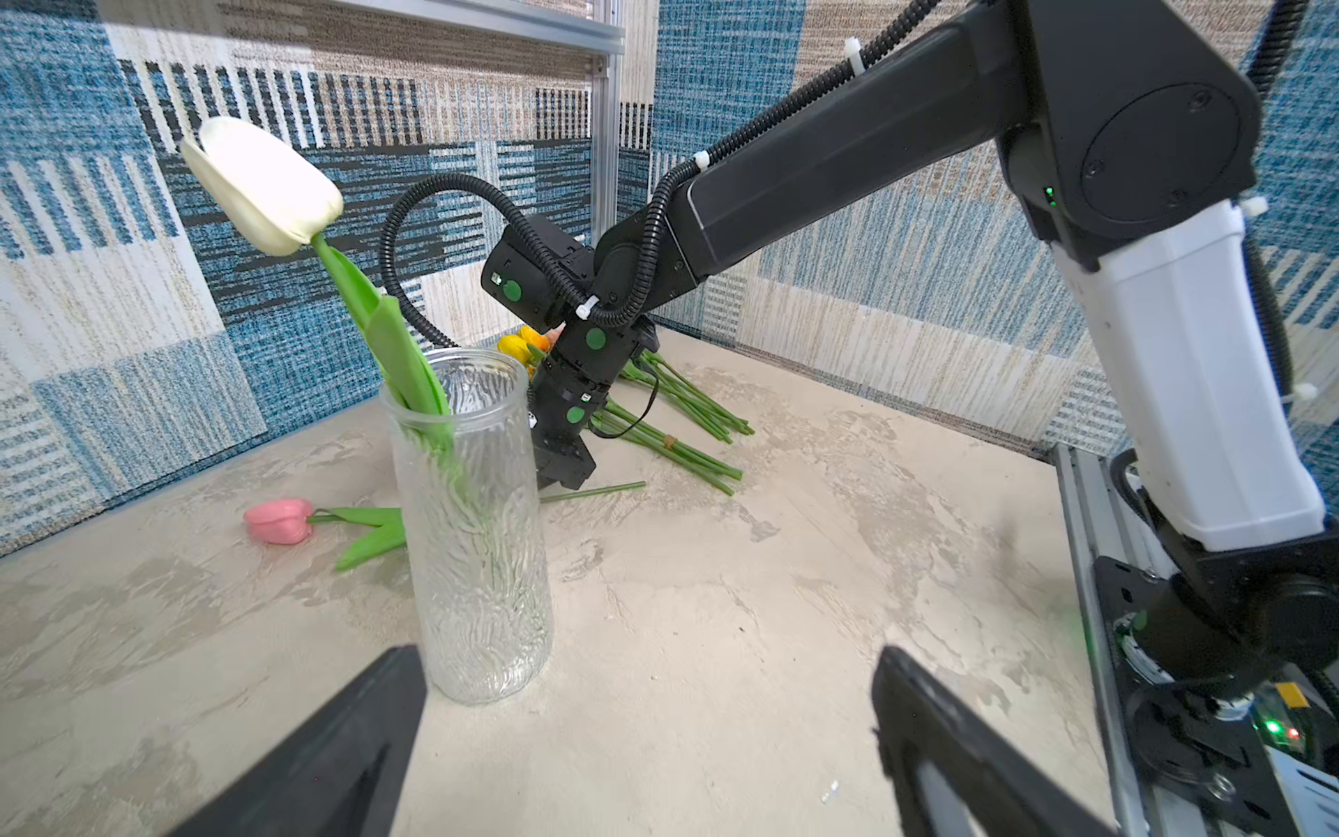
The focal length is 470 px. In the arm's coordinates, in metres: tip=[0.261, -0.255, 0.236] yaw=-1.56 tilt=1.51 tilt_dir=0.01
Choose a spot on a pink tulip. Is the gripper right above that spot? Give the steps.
Pink tulip: pixel (278, 519)
Going straight down, the gripper lands: below the image
Offset right in the image ≈ -0.284 m
Offset up in the image ≈ 0.235 m
Image right, in the arm's axes = (cos(yaw), sin(yaw)) = (cos(-1.56), sin(-1.56)) = (0.011, -1.000)
Image up, in the arm's axes = (-sin(yaw), cos(yaw)) = (1.000, 0.011)
Move = offset right × image right + offset up × image up = -0.284 × (0.011, -1.000) + 0.235 × (1.000, 0.011) = (0.232, 0.287) m
Goal = tip + move = (0.261, -0.255) + (0.232, 0.287) = (0.493, 0.032) m
Distance to move = √(0.232² + 0.287²) = 0.369 m
Lined up (within 0.02 m)? 0.369 ≥ 0.02, so no
